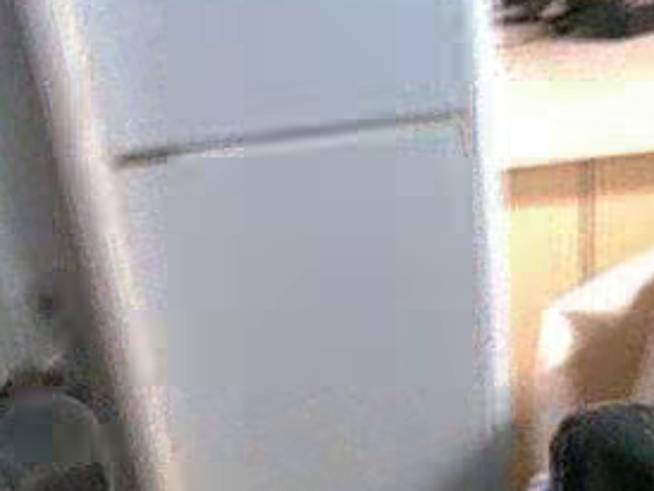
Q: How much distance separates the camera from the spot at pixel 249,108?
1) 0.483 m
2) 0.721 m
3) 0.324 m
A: 3) 0.324 m
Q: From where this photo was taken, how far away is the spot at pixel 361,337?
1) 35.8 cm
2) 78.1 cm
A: 1) 35.8 cm
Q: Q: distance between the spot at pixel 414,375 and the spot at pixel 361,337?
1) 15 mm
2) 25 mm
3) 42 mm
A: 2) 25 mm
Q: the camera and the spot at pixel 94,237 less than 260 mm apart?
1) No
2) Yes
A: 1) No
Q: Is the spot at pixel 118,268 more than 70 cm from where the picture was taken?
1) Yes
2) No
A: 2) No
